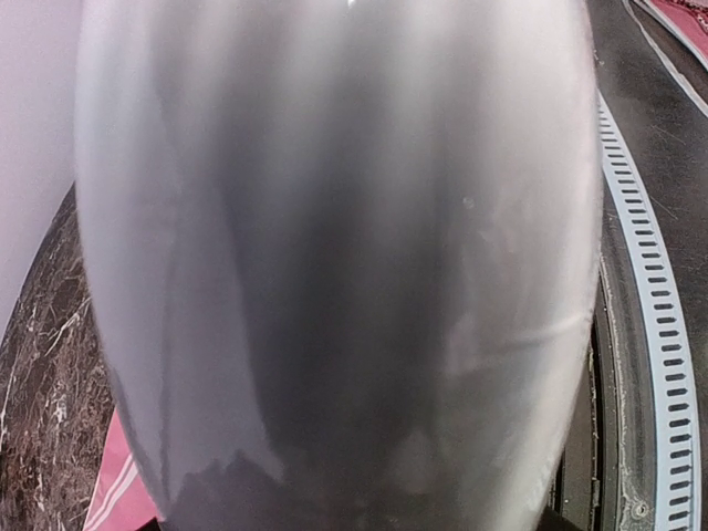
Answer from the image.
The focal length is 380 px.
Which is the closer of the two, the spot at pixel column 65, row 55 or the spot at pixel column 602, row 264?
spot at pixel column 602, row 264
What's the distance to the spot at pixel column 566, row 487 from the camera position, in cm? No need to be exact. Number only.
18
Ranking the spot at pixel column 40, row 196 and the spot at pixel column 655, row 379 by distance from the camera, which comes out farther?
spot at pixel column 40, row 196
Give the depth of the spot at pixel column 589, row 483 relative to the camera. Give it in cm. No need to be exact. Number only.
18
Compute the norm of the vector from the spot at pixel column 40, row 196 to the spot at pixel column 602, row 264. Give it in cm. No need to be exact. Number only.
81
